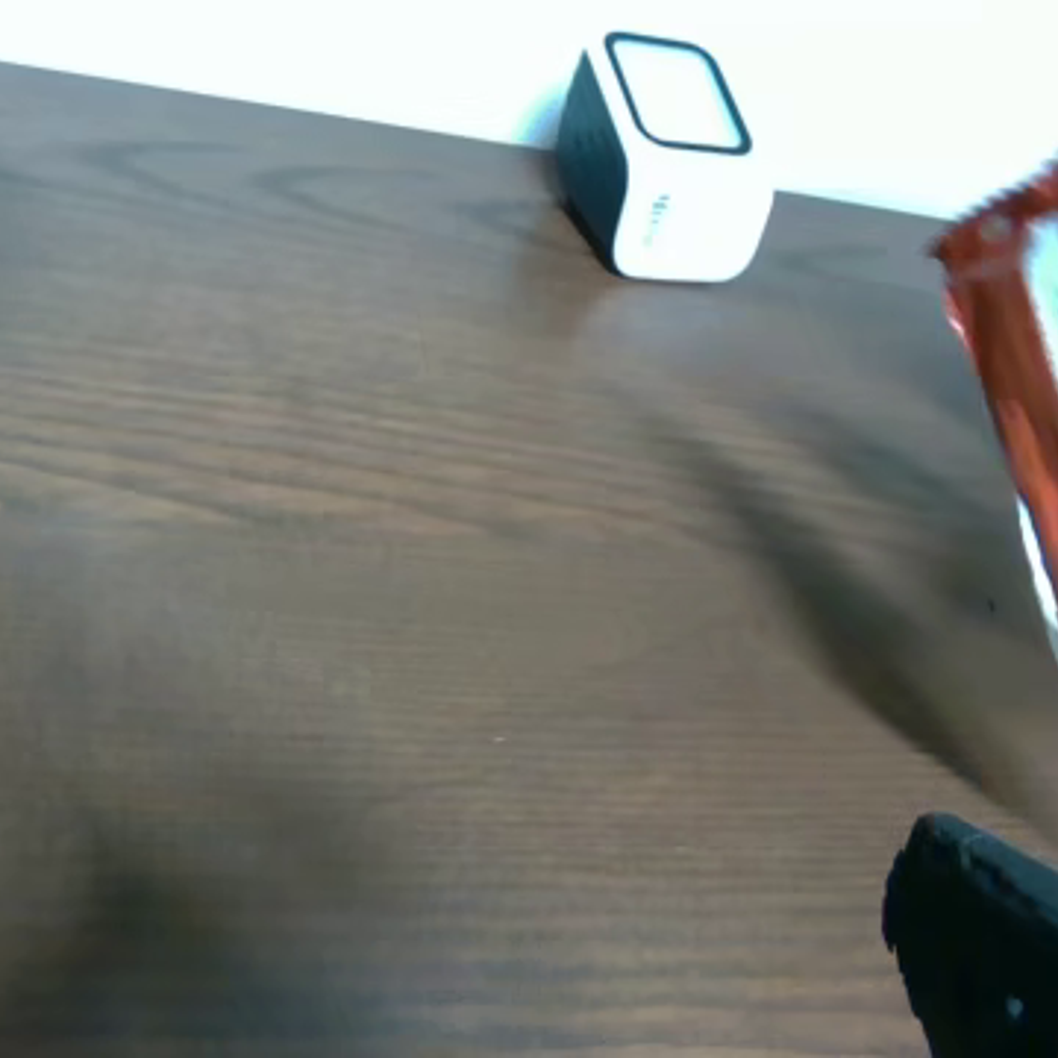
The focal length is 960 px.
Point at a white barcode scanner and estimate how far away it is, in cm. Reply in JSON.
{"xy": [668, 189], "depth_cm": 46.7}
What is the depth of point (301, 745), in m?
0.265
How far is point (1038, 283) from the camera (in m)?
0.218
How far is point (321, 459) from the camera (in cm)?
35.1
